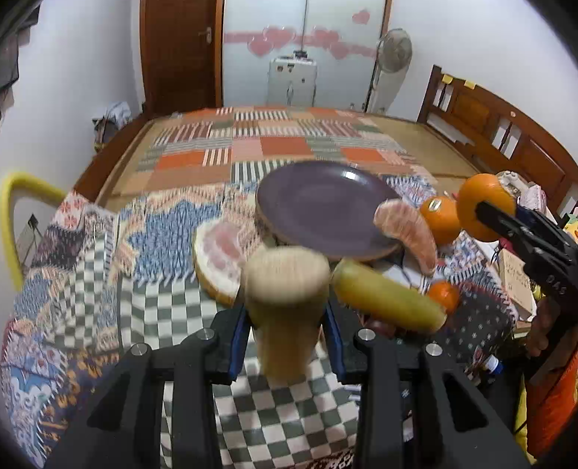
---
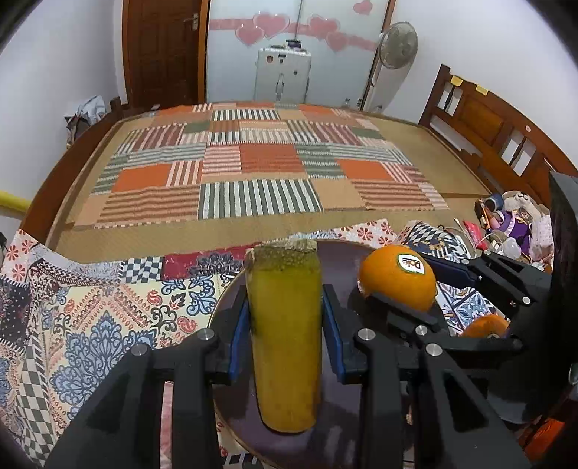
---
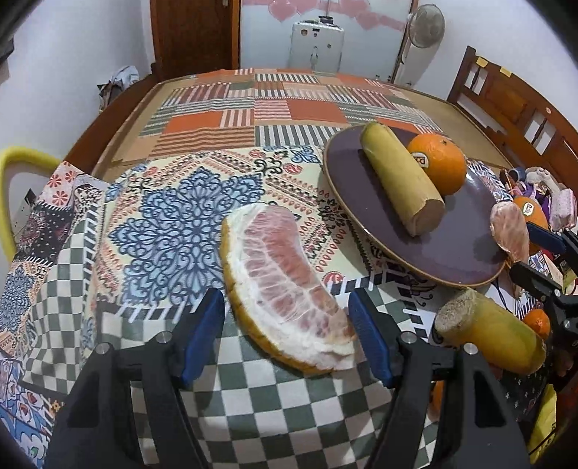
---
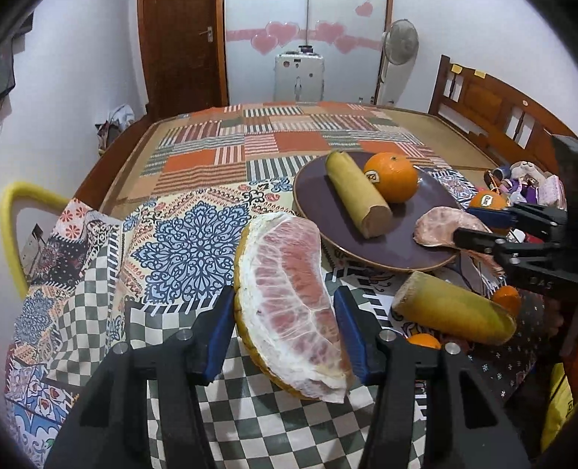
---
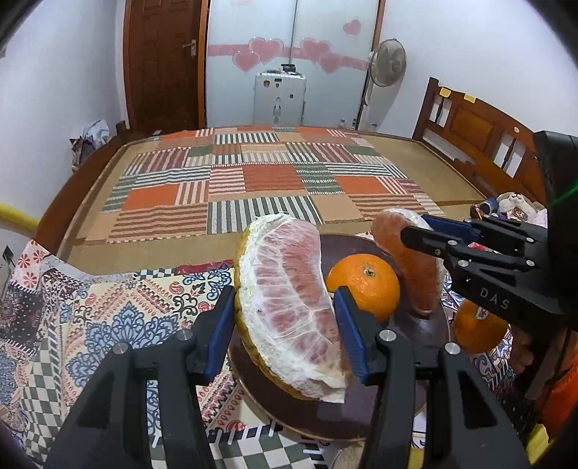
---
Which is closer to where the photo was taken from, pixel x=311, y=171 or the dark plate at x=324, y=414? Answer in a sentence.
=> The dark plate at x=324, y=414 is closer.
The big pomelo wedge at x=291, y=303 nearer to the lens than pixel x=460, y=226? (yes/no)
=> Yes
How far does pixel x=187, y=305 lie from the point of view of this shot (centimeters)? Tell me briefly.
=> About 18.9 centimetres.
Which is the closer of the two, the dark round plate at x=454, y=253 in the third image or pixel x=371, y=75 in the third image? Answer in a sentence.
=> The closer one is the dark round plate at x=454, y=253 in the third image.
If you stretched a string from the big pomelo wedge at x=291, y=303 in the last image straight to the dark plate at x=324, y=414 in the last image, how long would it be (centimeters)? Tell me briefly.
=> Somewhere around 9.5 centimetres.
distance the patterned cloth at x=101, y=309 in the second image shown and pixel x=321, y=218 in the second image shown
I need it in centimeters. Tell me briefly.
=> Somewhere around 45.9 centimetres.
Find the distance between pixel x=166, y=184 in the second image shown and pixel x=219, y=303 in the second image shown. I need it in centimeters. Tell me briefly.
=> Close to 50.0 centimetres.
